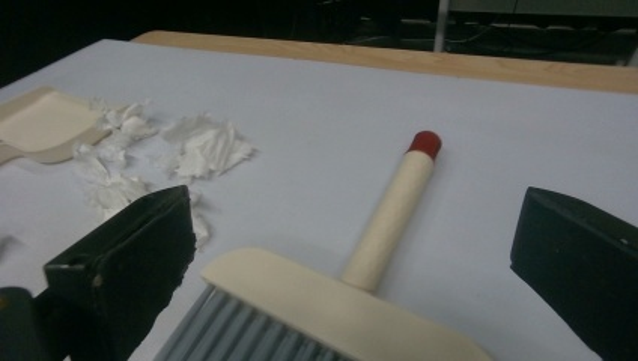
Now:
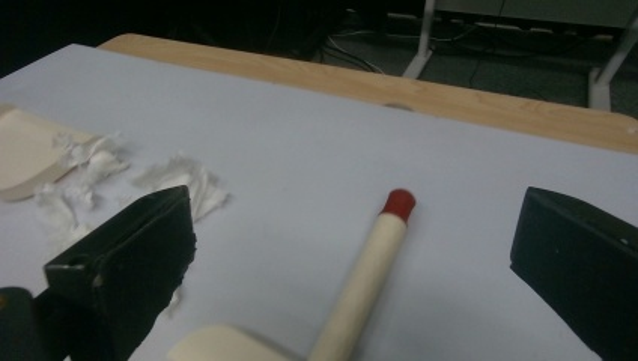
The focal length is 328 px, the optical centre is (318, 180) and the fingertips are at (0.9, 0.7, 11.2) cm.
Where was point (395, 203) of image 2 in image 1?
[421, 142]
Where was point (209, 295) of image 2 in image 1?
[238, 232]
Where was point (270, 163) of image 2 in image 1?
[294, 121]
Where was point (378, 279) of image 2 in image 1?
[408, 204]
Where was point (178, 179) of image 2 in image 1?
[206, 134]
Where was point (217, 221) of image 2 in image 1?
[244, 172]
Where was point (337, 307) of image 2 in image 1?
[368, 233]
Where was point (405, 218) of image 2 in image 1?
[432, 155]
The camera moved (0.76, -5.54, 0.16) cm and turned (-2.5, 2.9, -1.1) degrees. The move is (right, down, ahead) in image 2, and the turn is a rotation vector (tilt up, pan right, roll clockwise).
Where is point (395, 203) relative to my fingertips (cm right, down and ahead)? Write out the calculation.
In image 1: (421, 142)
Lens distortion: small
With the camera's turn undone = (421, 142) rotated by (2.5, -2.9, 1.1) degrees = (404, 130)
Shift in y = 130 - 203 = -73 px
Pixels from centre = 130 - 180 = -50 px
Depth = (focal length * move down - pixels from centre * move ahead) / shift = (328 * (-5.54) - (-50) * 0.16) / (-73) = (-1817.12 - (-8)) / (-73) = -1809.12 / (-73) = 24.8 cm
Right of the camera = (x - centre x) * depth / focal length = (395 - 318) * 24.8 / 328 = 5.8 cm
Down from the camera = (y - centre y) * depth / focal length = (203 - 180) * 24.8 / 328 = 1.7 cm
From the fingertips = (right, down, depth) - fingertips = (5.8, 1.7, 24.8) - (0.9, 0.7, 11.2) = (4.9, 1.0, 13.6) cm
Between the fingers? no
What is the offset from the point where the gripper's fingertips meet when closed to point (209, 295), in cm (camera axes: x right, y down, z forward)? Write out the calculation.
In image 1: (238, 232)
Lens distortion: small
With the camera's turn undone = (238, 232) rotated by (2.5, -2.9, 1.1) degrees = (220, 216)
Shift in y = 216 - 295 = -79 px
Pixels from centre = 216 - 180 = 36 px
Depth = (focal length * move down - pixels from centre * move ahead) / shift = (328 * (-5.54) - 36 * 0.16) / (-79) = (-1817.12 - 5.76) / (-79) = -1822.88 / (-79) = 23.1 cm
Right of the camera = (x - centre x) * depth / focal length = (209 - 318) * 23.1 / 328 = -7.7 cm
Down from the camera = (y - centre y) * depth / focal length = (295 - 180) * 23.1 / 328 = 8.1 cm
From the fingertips = (right, down, depth) - fingertips = (-7.7, 8.1, 23.1) - (0.9, 0.7, 11.2) = (-8.6, 7.4, 11.9) cm
Between the fingers? no
